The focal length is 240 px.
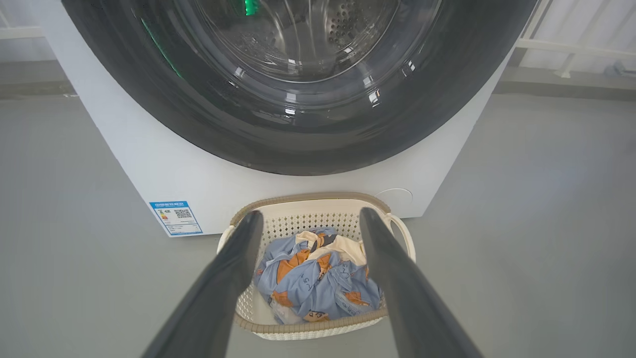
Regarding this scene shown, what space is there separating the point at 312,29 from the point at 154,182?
1.102 ft

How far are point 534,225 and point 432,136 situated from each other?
1.456ft

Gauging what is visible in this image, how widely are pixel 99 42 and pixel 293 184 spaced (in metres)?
0.308

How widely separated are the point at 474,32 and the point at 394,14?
98 mm

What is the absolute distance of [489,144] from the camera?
849 millimetres

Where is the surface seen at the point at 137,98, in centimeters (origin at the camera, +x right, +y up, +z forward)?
(-19.4, 8.1, 26.7)

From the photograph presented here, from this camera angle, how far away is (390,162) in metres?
0.435

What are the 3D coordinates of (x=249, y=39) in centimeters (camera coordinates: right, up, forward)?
(-8.5, 17.4, 31.9)

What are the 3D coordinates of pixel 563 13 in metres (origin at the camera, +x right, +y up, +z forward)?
(1.145, 0.730, 1.047)

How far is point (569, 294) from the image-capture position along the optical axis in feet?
1.540

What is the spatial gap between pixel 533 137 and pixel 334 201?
36.08 inches

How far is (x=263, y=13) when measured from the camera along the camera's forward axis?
305 millimetres

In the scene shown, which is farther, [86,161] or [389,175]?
[86,161]

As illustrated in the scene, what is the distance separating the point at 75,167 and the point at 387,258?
91.0 cm

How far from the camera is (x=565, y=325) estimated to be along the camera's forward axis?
1.395 feet

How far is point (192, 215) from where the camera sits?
18.20 inches

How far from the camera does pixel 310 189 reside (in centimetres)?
45.5

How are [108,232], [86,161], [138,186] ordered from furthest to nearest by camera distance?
[86,161], [108,232], [138,186]

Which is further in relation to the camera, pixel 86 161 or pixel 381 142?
pixel 86 161

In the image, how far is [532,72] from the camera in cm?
123.4

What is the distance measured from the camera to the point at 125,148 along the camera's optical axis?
1.131 ft

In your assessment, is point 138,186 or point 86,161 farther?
point 86,161

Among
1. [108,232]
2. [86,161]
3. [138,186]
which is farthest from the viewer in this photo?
[86,161]
